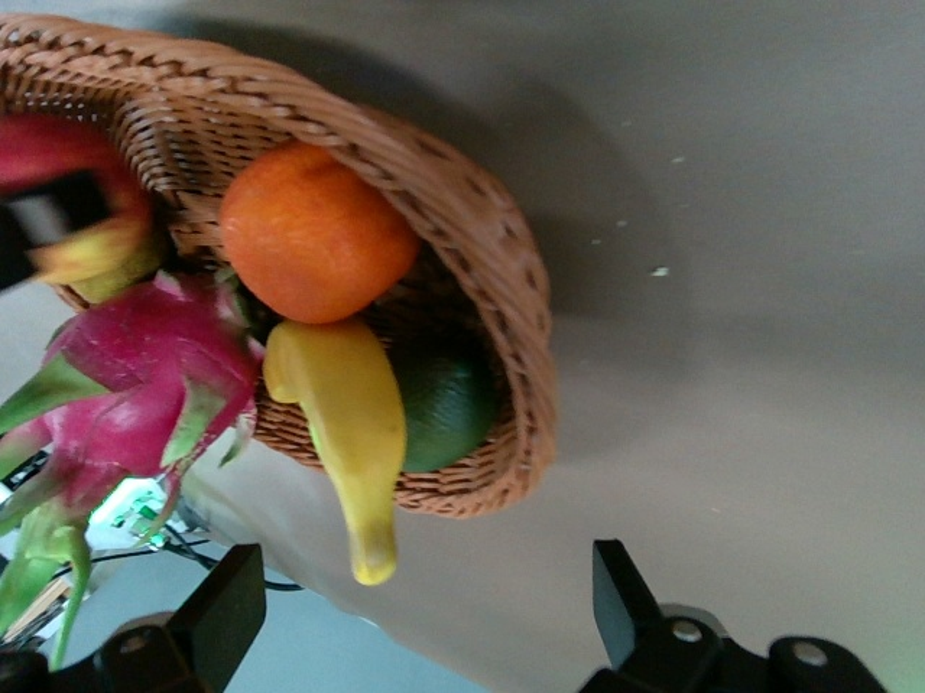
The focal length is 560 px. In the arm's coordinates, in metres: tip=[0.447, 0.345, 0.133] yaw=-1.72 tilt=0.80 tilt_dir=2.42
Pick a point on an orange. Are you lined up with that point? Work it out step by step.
Orange: pixel (315, 241)
Spot straight below the gripper: (519, 405)
Error right in the picture ≈ -0.076 m
Error up in the picture ≈ 0.051 m
Picture right, in the arm's axes = (cos(yaw), sin(yaw)) = (cos(-1.72), sin(-1.72)) = (-0.149, -0.989)
Picture up, in the arm's axes = (-sin(yaw), cos(yaw)) = (0.989, -0.149)
Move = error right × picture right + error up × picture up = -0.076 × (-0.149, -0.989) + 0.051 × (0.989, -0.149) = (0.062, 0.068) m
Target = tip + move = (0.447, 0.345) + (0.062, 0.068) = (0.509, 0.413) m
Length of the move = √(0.062² + 0.068²) = 0.092 m
Lined up (within 0.02 m)? 0.092 ≥ 0.02, so no
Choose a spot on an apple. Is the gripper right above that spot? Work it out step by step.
Apple: pixel (44, 147)
Spot straight below the gripper: (519, 405)
Error right in the picture ≈ -0.237 m
Error up in the picture ≈ 0.050 m
Picture right, in the arm's axes = (cos(yaw), sin(yaw)) = (cos(-1.72), sin(-1.72)) = (-0.149, -0.989)
Picture up, in the arm's axes = (-sin(yaw), cos(yaw)) = (0.989, -0.149)
Move = error right × picture right + error up × picture up = -0.237 × (-0.149, -0.989) + 0.050 × (0.989, -0.149) = (0.085, 0.227) m
Target = tip + move = (0.447, 0.345) + (0.085, 0.227) = (0.532, 0.572) m
Length of the move = √(0.085² + 0.227²) = 0.242 m
Lined up (within 0.02 m)? 0.242 ≥ 0.02, so no
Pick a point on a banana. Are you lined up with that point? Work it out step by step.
Banana: pixel (328, 368)
Spot straight below the gripper: (519, 405)
Error right in the picture ≈ -0.072 m
Error up in the picture ≈ 0.001 m
Picture right, in the arm's axes = (cos(yaw), sin(yaw)) = (cos(-1.72), sin(-1.72)) = (-0.149, -0.989)
Picture up, in the arm's axes = (-sin(yaw), cos(yaw)) = (0.989, -0.149)
Move = error right × picture right + error up × picture up = -0.072 × (-0.149, -0.989) + 0.001 × (0.989, -0.149) = (0.012, 0.071) m
Target = tip + move = (0.447, 0.345) + (0.012, 0.071) = (0.459, 0.416) m
Length of the move = √(0.012² + 0.071²) = 0.072 m
Lined up (within 0.02 m)? 0.072 ≥ 0.02, so no
